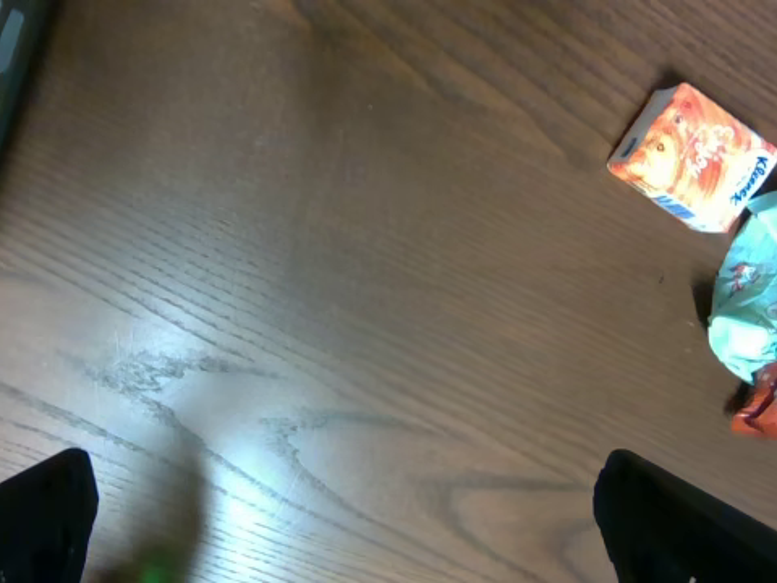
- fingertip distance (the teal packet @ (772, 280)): 330 millimeters.
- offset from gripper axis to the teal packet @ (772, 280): Right by 251 millimeters, then down by 56 millimeters.
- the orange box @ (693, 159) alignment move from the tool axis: Right by 190 millimeters, then up by 12 millimeters.
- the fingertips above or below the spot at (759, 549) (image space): Above.
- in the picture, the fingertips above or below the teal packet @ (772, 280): Below.
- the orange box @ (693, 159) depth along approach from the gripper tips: 216 millimeters.
